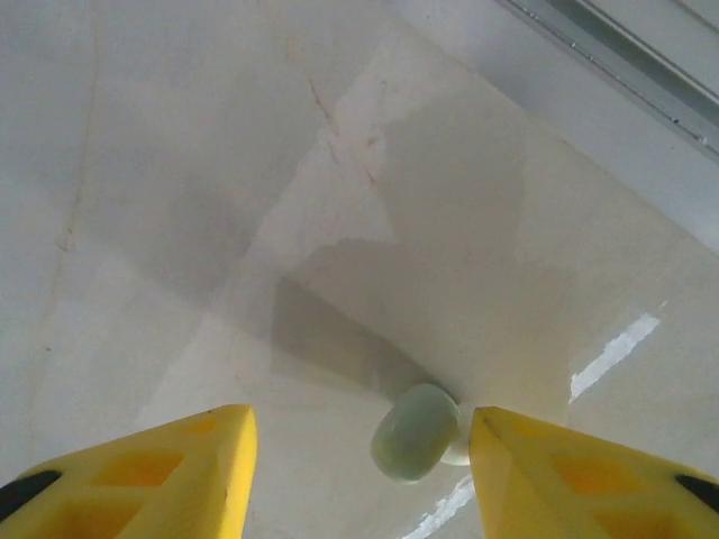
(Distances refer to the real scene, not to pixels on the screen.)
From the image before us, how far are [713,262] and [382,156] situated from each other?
6.9 centimetres

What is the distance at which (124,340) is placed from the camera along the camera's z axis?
0.387 ft

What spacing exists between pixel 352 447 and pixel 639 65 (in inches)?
4.22

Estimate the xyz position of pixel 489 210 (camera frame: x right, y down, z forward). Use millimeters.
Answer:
(27, -12, 92)

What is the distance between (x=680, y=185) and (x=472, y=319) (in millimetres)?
49

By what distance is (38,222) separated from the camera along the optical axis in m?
0.114

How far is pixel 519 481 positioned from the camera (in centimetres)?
6.8

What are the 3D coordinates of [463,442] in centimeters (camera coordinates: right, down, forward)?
(2.5, 4.1, 10.3)

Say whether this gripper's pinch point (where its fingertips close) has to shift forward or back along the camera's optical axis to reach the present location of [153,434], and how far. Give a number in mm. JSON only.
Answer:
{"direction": "back", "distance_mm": 18}

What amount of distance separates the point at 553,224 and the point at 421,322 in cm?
3.5

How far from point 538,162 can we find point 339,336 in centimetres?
5.8

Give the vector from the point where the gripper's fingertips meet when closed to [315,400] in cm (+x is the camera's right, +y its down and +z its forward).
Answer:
(-1.2, -0.1, 1.7)

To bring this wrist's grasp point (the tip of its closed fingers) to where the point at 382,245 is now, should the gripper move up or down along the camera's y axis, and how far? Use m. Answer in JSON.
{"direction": "up", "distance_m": 0.039}

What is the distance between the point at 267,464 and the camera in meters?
0.119

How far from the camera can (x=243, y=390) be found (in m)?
0.114

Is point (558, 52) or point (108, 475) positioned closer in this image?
point (108, 475)

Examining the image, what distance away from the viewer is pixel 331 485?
0.382ft

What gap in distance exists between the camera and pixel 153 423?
0.123 metres

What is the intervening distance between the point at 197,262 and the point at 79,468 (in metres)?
0.053

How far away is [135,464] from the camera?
2.79 inches

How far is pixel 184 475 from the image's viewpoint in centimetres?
6.3

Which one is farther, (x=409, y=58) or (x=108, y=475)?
(x=409, y=58)

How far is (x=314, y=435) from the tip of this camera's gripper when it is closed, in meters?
0.025

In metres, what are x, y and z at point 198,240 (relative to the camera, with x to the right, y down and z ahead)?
(-0.038, -0.007, 0.106)

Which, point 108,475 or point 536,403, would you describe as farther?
point 536,403
